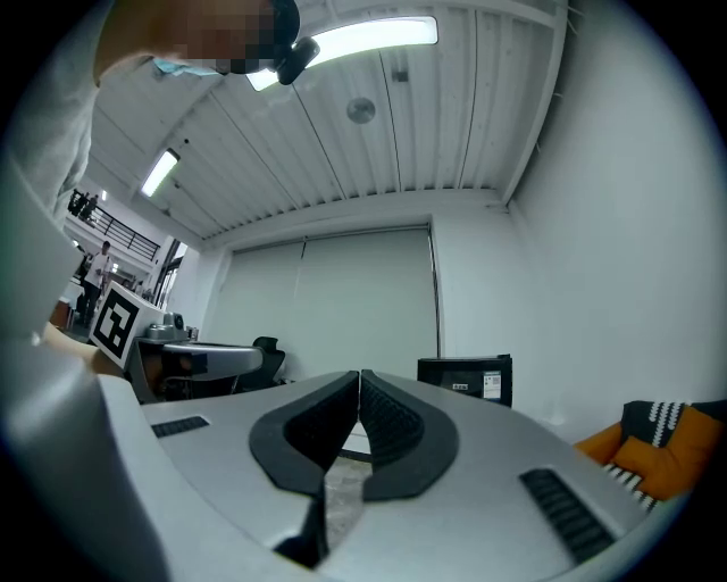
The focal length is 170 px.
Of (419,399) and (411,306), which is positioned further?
(411,306)

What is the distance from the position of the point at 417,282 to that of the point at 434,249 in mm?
407

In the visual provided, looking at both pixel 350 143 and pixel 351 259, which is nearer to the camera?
pixel 350 143

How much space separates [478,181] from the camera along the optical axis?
1567 mm

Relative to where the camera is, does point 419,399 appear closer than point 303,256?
Yes

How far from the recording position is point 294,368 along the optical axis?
70.48 inches

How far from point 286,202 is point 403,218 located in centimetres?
159.9

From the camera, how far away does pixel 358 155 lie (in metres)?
1.496

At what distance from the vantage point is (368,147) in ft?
4.598

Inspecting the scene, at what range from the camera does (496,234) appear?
1.552 meters

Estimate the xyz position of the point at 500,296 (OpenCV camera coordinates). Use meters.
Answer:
(1.266, 0.045, 1.368)

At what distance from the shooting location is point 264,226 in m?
2.334

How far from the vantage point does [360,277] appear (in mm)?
1984

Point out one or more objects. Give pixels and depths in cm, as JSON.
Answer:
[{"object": "fridge", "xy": [466, 376], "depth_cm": 57.6}]

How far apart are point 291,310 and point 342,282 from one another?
2.416 feet

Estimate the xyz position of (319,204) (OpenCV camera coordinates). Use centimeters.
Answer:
(-62.3, -119.9, 217.4)

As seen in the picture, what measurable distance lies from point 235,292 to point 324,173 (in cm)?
219.6

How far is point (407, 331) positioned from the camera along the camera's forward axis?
5.569ft
